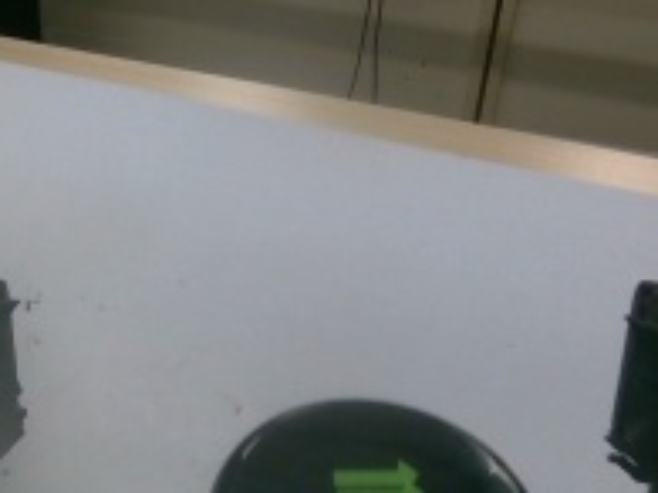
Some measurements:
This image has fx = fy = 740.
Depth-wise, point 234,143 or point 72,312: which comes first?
point 72,312
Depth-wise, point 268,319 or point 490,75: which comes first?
point 268,319
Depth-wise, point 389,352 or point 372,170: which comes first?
point 389,352
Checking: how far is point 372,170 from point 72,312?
~7.5 inches
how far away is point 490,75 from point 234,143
~47.7 inches
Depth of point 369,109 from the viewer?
~21.5 inches
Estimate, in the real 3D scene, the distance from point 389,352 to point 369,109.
~11.8 inches
